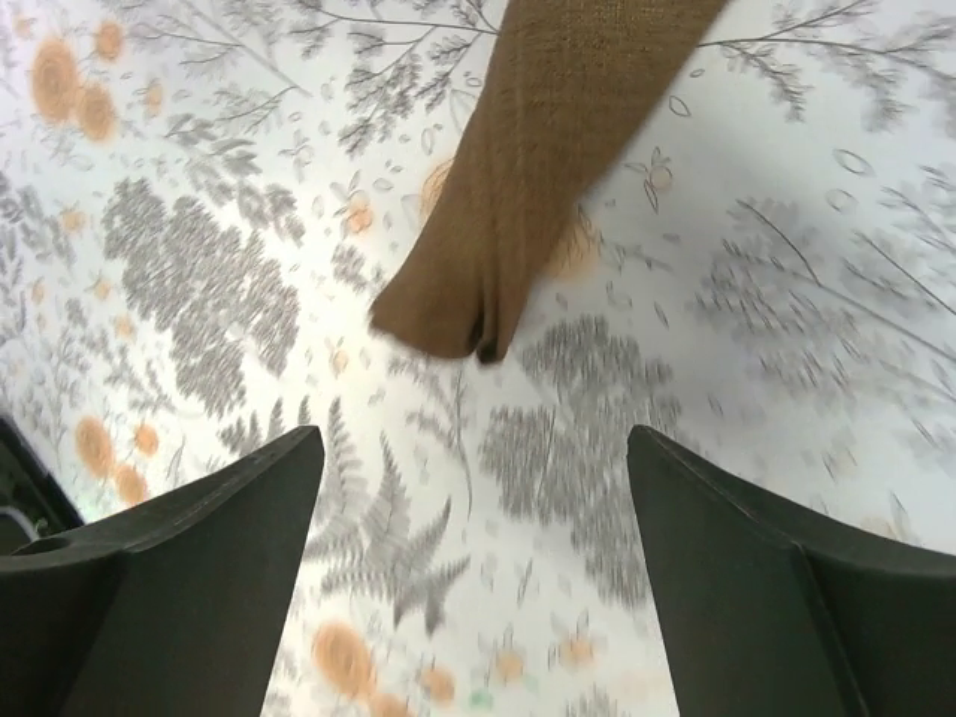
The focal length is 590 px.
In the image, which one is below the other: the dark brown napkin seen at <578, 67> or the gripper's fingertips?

The gripper's fingertips appear below the dark brown napkin seen at <578, 67> in the image.

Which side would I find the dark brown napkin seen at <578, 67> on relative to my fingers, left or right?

Going by the photo, right.

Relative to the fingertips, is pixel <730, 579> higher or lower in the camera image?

Pixel <730, 579> is lower in the camera image.

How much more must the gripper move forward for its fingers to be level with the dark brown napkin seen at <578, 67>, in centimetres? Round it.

9 cm forward.

